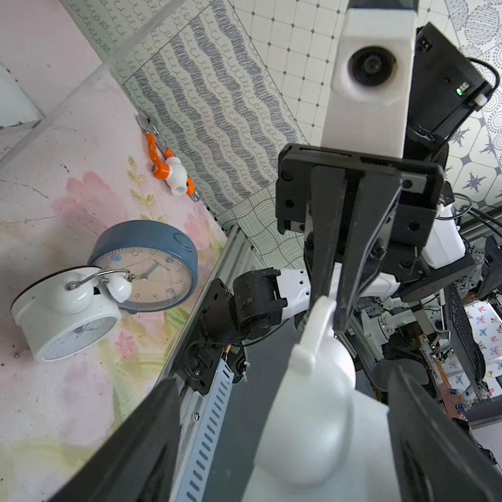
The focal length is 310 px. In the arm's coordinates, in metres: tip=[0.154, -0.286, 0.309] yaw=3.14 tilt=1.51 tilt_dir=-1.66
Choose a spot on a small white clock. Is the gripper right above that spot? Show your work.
Small white clock: pixel (67, 319)
Spot straight below the gripper: (285, 394)
Gap right in the picture ≈ -0.011 m
Gap up in the picture ≈ 0.128 m
Picture right, in the arm's axes = (cos(yaw), sin(yaw)) = (cos(3.14), sin(3.14)) = (-1.000, 0.002)
Picture up, in the arm's axes = (-sin(yaw), cos(yaw)) = (-0.002, -1.000)
Move = gap right × picture right + gap up × picture up = -0.011 × (-1.000, 0.002) + 0.128 × (-0.002, -1.000) = (0.011, -0.128) m
Target = tip + move = (0.154, -0.286) + (0.011, -0.128) = (0.165, -0.414) m
Length of the move = √(0.011² + (-0.128)²) = 0.128 m
Lined up (within 0.02 m)? 0.128 ≥ 0.02, so no
